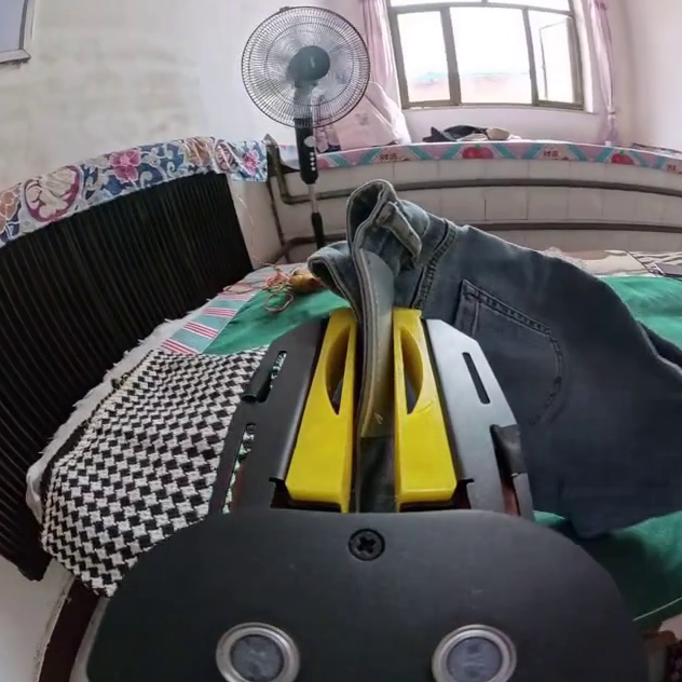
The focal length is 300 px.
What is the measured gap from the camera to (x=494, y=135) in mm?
1235

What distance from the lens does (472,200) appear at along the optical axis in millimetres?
1387

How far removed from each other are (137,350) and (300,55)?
3.688 feet

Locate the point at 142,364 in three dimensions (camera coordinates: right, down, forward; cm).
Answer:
(-47.3, 6.3, 64.8)

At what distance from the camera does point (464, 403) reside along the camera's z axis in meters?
0.080

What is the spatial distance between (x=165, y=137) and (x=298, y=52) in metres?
0.591

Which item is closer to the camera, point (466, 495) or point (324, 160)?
point (466, 495)

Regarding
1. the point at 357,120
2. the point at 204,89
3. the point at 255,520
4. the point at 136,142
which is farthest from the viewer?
the point at 357,120

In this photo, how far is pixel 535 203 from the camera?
129.2 centimetres

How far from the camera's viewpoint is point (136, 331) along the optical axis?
0.767 metres

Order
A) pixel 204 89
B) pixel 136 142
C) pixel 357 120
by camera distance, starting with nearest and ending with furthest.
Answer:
pixel 136 142
pixel 204 89
pixel 357 120

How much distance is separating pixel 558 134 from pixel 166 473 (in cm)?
411.1

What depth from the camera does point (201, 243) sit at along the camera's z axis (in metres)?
0.994

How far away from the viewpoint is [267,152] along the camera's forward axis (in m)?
1.453

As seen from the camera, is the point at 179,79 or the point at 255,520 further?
the point at 179,79

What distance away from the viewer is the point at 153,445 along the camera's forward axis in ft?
1.354

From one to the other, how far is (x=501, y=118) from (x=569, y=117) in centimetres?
86.7

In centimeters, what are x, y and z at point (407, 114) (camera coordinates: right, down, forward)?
(68.9, -250.6, 273.7)

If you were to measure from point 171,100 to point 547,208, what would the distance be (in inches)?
74.30

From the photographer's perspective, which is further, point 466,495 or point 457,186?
point 457,186

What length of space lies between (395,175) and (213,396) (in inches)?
55.34

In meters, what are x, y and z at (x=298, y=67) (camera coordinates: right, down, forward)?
(-0.188, -0.987, 0.828)

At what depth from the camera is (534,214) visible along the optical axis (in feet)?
4.360
